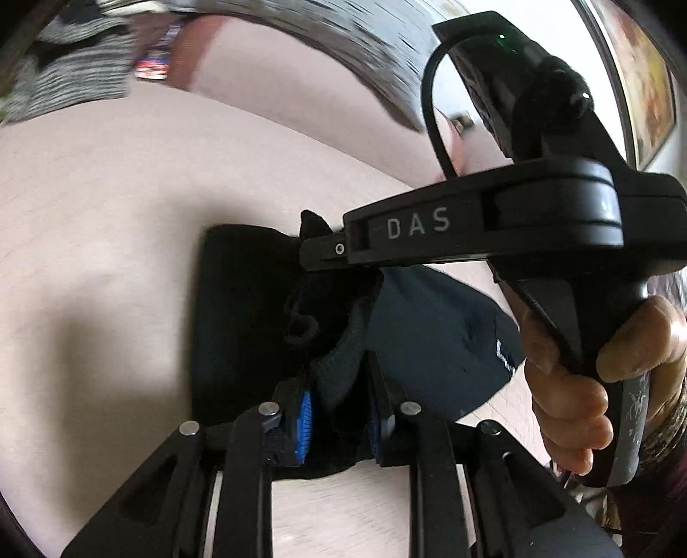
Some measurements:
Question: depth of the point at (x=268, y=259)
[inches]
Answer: approx. 7.7 inches

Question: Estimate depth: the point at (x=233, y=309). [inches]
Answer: approx. 6.4 inches

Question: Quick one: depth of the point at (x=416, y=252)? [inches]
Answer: approx. 3.2 inches

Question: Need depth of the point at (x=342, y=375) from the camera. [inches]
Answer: approx. 4.3 inches

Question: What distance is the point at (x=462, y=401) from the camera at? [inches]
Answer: approx. 9.3 inches

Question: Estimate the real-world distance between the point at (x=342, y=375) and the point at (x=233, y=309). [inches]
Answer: approx. 3.6 inches

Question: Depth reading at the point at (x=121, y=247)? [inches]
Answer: approx. 5.6 inches

